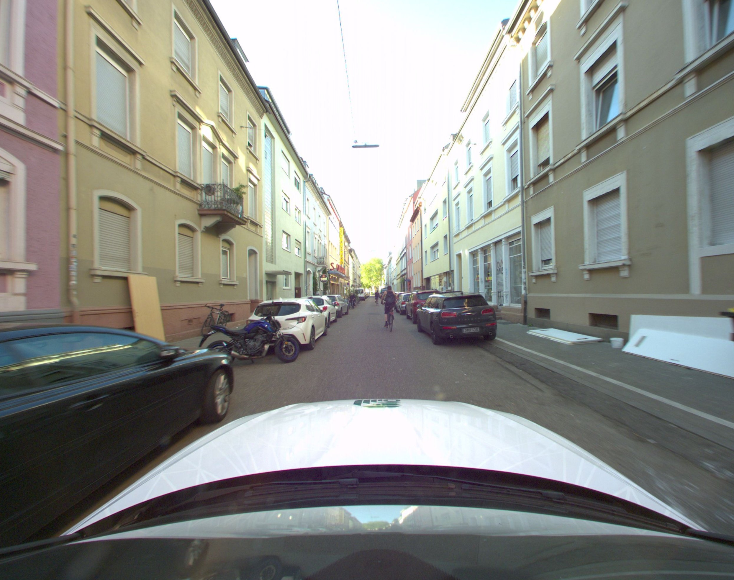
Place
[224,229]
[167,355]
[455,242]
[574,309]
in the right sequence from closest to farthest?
[167,355] < [574,309] < [224,229] < [455,242]

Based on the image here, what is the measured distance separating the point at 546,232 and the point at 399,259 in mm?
50563

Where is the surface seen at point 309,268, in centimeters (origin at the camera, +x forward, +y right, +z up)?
(2780, -554, 201)

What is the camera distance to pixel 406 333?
10.5m

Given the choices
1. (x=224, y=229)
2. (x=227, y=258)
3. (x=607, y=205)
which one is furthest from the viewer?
(x=227, y=258)

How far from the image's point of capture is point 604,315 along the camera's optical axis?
7.13 meters

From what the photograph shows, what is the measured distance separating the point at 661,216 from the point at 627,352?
2749 millimetres

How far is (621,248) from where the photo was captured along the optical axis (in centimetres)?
647

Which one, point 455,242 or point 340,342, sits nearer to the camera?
point 340,342

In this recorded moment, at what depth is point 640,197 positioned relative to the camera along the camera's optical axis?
6000 millimetres

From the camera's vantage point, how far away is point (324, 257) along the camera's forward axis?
31.5 meters

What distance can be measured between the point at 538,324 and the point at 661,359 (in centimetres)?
472

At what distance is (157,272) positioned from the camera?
8279 millimetres

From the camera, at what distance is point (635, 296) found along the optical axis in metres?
6.08

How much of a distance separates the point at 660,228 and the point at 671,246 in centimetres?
42

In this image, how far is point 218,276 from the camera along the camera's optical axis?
11.5 meters

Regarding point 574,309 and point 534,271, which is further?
point 534,271

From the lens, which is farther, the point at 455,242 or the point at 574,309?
the point at 455,242

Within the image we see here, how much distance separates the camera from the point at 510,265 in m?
12.5

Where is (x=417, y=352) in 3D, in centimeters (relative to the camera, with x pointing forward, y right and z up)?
(711, 127, -154)

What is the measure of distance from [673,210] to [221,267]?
43.9 feet

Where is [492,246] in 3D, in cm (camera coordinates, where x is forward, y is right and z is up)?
(1380, 612, 209)

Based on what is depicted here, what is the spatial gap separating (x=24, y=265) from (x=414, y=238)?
35.4 meters
